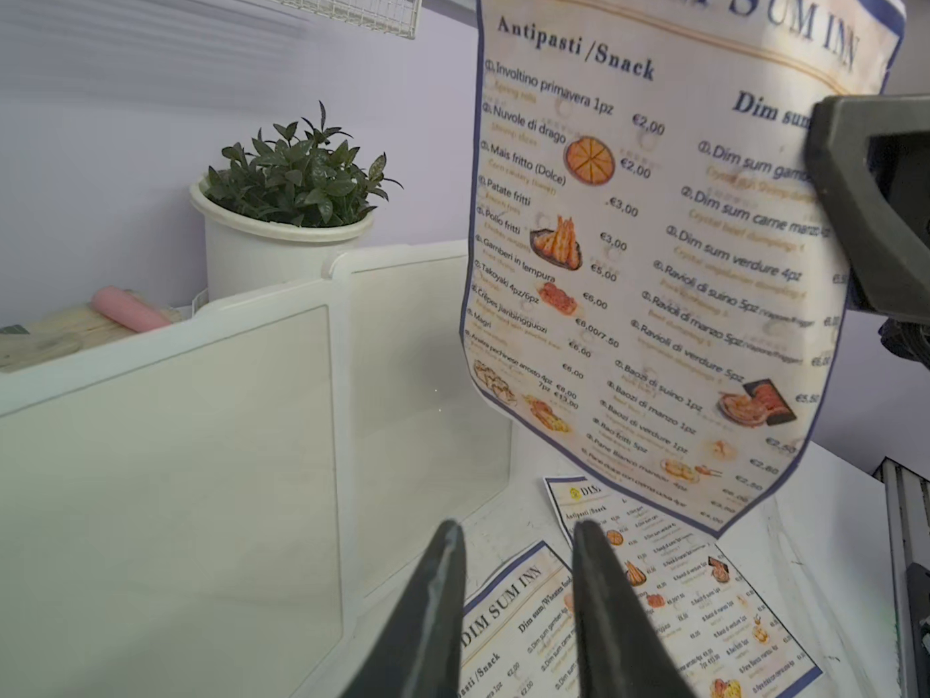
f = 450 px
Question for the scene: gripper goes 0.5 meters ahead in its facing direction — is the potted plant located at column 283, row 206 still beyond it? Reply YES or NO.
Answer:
NO.
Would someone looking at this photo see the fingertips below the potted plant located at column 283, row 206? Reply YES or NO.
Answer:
YES.
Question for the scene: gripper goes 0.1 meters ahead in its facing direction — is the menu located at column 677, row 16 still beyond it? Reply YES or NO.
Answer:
NO.
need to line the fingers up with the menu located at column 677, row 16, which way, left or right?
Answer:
Right.
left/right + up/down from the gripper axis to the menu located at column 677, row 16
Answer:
Right: 3.6 centimeters and up: 9.4 centimeters.
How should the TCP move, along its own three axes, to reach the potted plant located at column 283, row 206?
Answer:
Left: 22.4 centimeters, down: 3.7 centimeters and forward: 34.4 centimeters.
